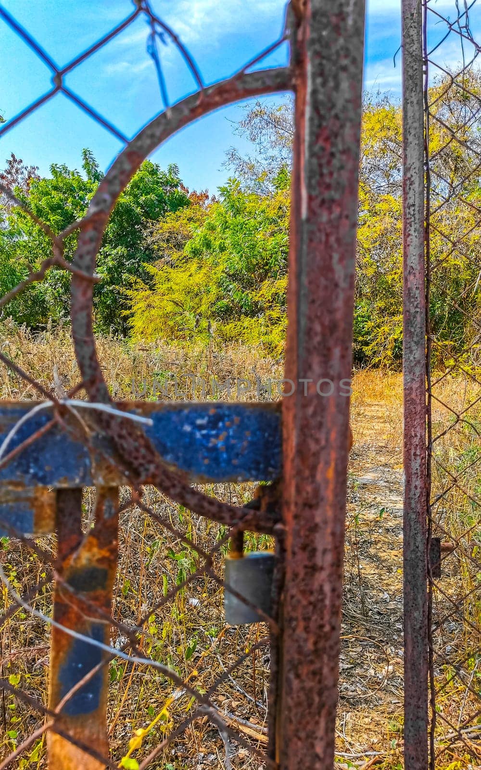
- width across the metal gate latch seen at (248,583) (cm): 4.0
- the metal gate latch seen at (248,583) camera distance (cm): 50.7
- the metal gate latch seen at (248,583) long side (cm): 7.7
